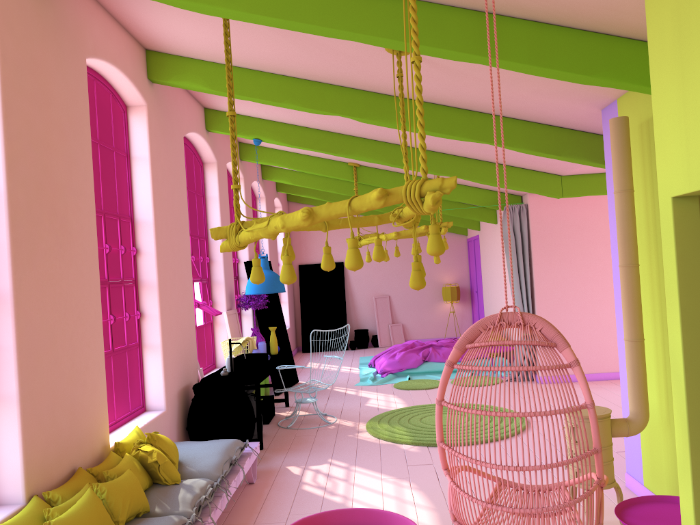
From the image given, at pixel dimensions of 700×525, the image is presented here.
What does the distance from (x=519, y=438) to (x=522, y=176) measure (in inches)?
127

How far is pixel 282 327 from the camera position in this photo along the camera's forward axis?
10.7 metres

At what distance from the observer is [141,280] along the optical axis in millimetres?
5711

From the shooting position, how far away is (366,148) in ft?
25.3

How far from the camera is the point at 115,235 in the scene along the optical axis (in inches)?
210

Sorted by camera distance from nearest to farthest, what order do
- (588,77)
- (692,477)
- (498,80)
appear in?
(692,477) → (498,80) → (588,77)

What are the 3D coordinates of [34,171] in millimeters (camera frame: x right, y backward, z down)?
(-1915, -3680, -596)

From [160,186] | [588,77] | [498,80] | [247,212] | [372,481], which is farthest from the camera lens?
[247,212]

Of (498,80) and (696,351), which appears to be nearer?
(696,351)

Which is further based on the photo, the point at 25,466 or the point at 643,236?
the point at 643,236

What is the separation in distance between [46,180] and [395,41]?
2.34 meters

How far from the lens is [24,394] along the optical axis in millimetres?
3428

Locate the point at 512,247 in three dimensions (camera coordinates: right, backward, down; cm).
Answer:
(252, -940, -34)

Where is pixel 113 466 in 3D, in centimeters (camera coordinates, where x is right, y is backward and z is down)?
(-159, -407, 132)

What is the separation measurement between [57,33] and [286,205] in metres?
11.2

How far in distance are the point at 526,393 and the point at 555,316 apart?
1368 millimetres

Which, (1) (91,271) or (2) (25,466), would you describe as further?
(1) (91,271)

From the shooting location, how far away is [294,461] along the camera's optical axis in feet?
20.2

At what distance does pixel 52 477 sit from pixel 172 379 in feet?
7.43

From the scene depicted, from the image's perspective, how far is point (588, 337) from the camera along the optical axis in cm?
927

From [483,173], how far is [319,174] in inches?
121

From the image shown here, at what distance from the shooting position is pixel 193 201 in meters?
7.81

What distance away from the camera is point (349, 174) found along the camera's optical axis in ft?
32.0
